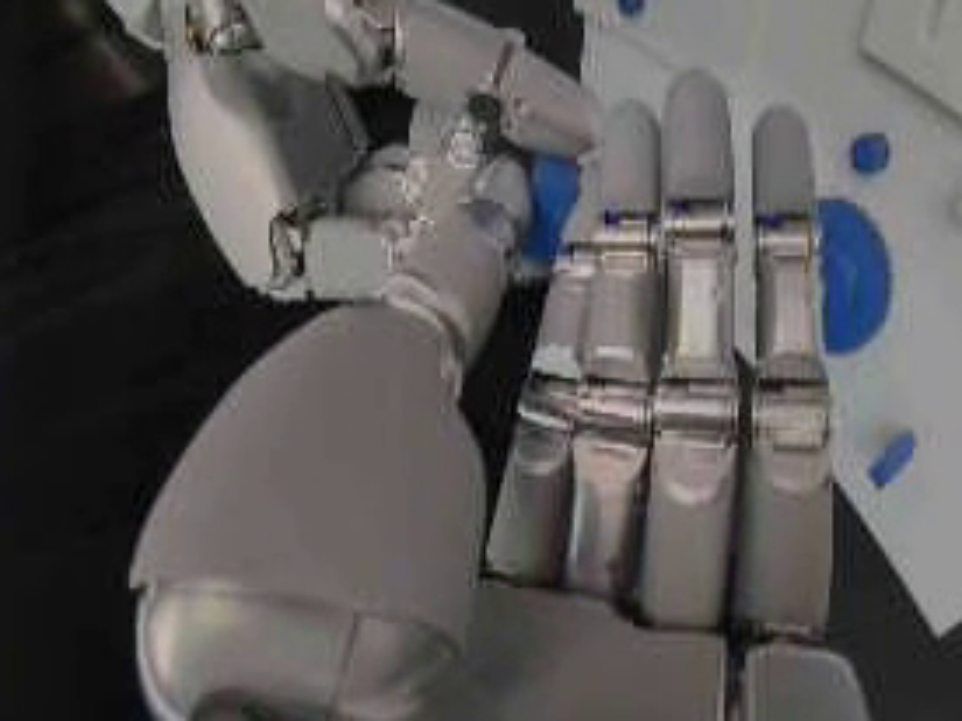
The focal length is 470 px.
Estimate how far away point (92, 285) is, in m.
0.945
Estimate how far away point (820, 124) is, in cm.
18.0
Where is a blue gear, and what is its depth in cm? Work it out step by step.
Location: (848, 274)
Edges: (855, 204), (855, 351)
Size in the image = 351 − 204 = 147 px
Actual size ≈ 5.4 cm
Depth = focal length × actual size ÷ size in the image = 470 × 5.4 ÷ 147 = 17.3 cm
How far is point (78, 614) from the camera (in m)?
0.515
